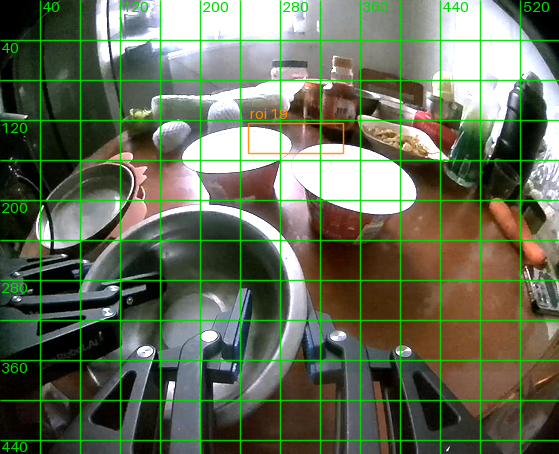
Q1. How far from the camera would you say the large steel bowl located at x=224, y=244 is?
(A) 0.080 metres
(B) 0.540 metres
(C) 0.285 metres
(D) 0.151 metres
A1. D

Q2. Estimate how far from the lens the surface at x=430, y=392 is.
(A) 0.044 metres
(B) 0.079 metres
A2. A

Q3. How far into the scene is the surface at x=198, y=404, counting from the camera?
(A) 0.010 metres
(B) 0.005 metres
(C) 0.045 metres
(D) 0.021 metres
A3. C

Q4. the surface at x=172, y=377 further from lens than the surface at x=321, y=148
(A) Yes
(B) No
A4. B

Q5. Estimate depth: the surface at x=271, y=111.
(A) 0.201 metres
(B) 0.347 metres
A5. B

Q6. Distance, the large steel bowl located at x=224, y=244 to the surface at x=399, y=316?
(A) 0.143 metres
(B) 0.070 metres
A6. A

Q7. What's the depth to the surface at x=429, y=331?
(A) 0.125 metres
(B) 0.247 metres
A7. A

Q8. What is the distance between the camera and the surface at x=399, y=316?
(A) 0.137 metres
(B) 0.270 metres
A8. A

